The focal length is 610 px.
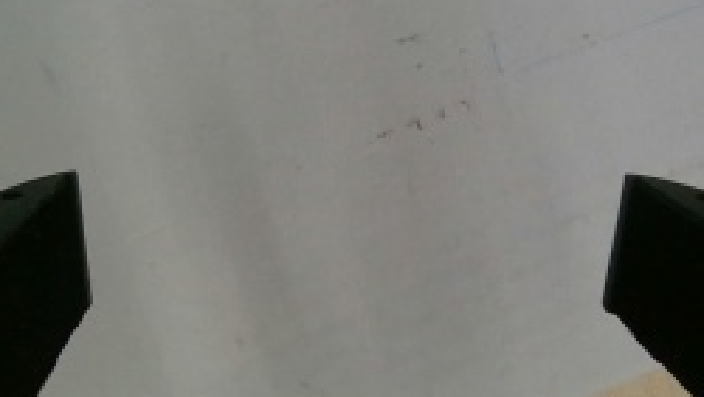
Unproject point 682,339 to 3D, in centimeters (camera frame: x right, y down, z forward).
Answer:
(4.5, 1.9, 9.0)

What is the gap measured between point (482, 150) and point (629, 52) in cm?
6.1

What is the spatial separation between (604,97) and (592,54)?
1.5cm

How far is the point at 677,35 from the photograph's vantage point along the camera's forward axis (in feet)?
0.717

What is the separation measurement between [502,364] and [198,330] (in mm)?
107

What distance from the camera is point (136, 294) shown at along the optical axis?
0.629ft

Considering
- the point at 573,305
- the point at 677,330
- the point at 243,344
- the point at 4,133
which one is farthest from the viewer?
the point at 573,305

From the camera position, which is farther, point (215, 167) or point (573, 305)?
point (573, 305)

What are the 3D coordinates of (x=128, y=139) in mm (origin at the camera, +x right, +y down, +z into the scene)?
(-70, -18, 183)

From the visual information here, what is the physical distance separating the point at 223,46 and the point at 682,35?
0.157 meters

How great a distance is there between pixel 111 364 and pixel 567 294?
0.157m

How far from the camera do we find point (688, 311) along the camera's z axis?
89 millimetres

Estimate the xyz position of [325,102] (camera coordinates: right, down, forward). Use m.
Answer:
(-0.009, -0.031, 0.195)

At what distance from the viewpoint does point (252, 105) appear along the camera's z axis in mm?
190

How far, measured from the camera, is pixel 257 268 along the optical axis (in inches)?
7.84

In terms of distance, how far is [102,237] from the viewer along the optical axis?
18.7 cm

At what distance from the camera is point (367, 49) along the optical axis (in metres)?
0.196

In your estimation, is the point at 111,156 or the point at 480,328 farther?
the point at 480,328

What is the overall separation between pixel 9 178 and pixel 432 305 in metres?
0.143

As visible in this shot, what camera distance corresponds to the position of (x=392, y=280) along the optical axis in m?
0.210

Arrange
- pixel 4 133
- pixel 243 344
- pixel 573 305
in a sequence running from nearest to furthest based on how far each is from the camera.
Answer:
pixel 4 133 → pixel 243 344 → pixel 573 305

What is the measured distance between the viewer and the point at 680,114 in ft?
0.733
